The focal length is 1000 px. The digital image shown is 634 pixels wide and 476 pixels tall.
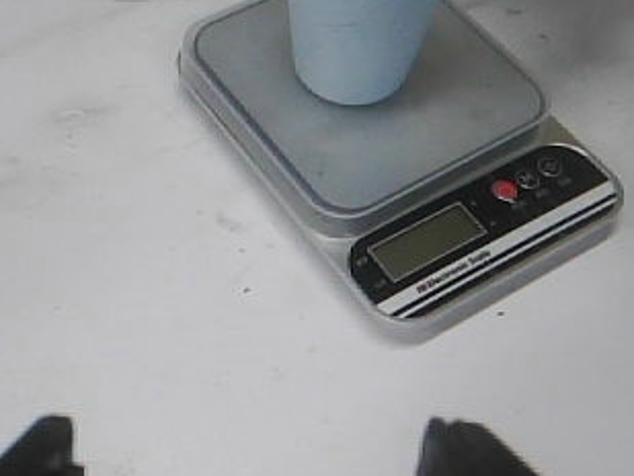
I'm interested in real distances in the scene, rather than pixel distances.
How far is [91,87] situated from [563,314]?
269 millimetres

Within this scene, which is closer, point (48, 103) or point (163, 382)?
point (163, 382)

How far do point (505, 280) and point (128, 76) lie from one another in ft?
0.75

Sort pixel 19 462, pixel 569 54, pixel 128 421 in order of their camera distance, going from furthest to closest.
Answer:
1. pixel 569 54
2. pixel 128 421
3. pixel 19 462

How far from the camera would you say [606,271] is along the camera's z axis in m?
0.49

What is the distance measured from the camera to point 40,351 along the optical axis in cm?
43.7

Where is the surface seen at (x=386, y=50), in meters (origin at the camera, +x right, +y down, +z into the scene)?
(0.031, -0.083, 0.451)

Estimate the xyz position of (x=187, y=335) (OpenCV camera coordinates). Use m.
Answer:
(-0.058, 0.044, 0.448)

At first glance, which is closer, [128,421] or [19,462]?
[19,462]

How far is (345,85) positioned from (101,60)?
15.3 cm

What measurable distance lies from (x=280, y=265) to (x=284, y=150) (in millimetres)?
54

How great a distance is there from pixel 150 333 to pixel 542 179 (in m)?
0.20

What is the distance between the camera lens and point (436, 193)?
47.6 centimetres

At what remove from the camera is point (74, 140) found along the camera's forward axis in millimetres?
511

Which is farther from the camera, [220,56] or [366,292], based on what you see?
[220,56]

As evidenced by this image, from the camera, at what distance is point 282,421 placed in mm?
426

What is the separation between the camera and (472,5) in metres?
0.59

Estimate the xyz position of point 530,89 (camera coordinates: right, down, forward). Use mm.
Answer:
(105, -73, 504)

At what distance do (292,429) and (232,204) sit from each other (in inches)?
4.89

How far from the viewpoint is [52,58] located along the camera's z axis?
0.54 metres

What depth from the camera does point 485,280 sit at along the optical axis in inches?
18.01

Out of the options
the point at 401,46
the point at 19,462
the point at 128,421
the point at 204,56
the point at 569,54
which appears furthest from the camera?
the point at 569,54

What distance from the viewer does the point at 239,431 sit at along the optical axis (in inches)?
16.61
